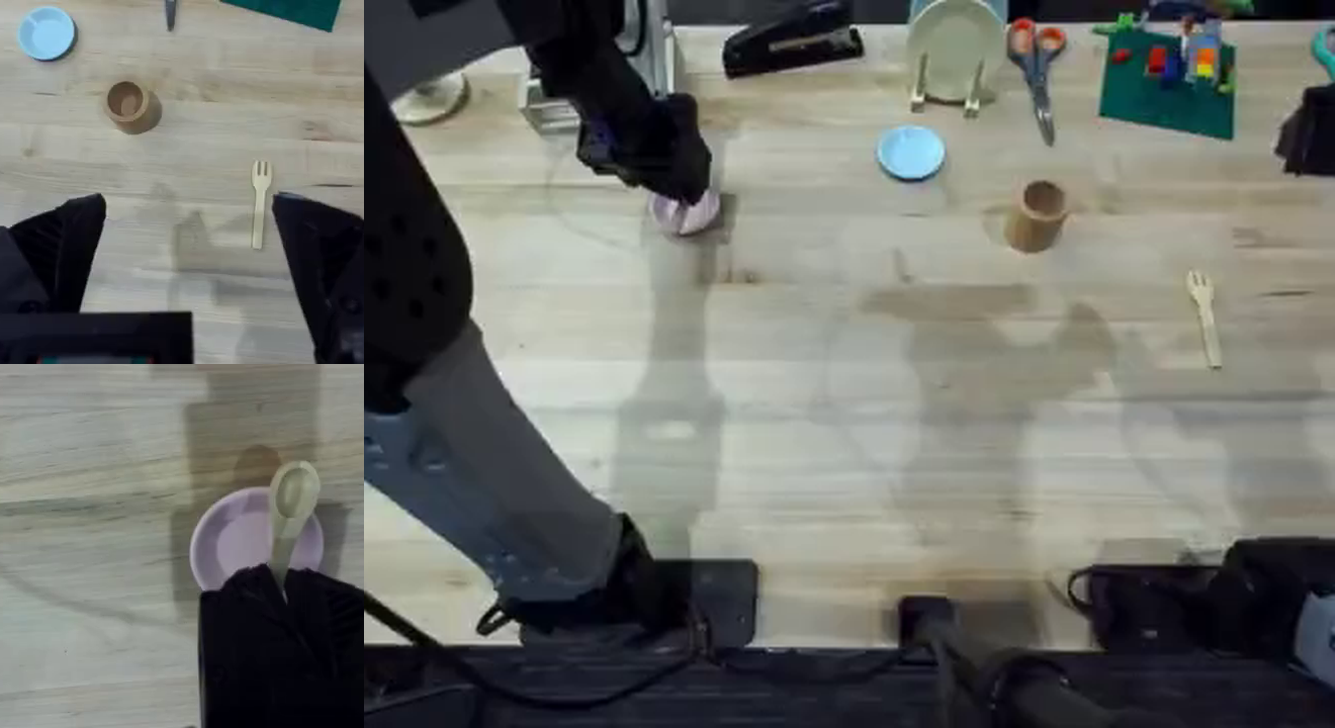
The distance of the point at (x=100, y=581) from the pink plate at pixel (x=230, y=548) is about 8.4 centimeters.
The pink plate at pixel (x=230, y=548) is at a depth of 22.1 centimeters.
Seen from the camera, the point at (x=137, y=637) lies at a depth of 24.9 centimeters.
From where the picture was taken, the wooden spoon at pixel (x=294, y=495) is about 19.5 centimeters away.
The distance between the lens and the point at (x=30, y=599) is 23.6 centimeters.
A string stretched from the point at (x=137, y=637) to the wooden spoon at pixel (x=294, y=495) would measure 13.8 centimeters.
